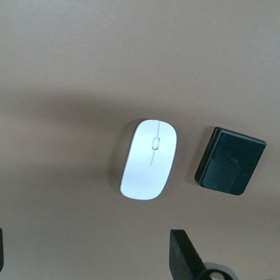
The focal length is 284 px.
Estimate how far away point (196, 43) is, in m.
0.348
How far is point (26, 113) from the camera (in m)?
0.350
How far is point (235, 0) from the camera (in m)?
0.337
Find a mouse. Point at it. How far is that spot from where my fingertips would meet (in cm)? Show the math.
Where the fingertips would meet: pixel (86, 235), depth ≈ 16.4 cm
Mouse: pixel (149, 159), depth ≈ 36.6 cm
Forward = object depth - fingertip depth = 36.6 - 16.4 = 20.2 cm
Right of the fingertips ≈ 6.8 cm
Down from the fingertips ≈ -2.3 cm
Straight-line distance = sqrt(forward^2 + right^2 + down^2) = sqrt(20.2^2 + 6.8^2 + (-2.3)^2) = 21.4 cm
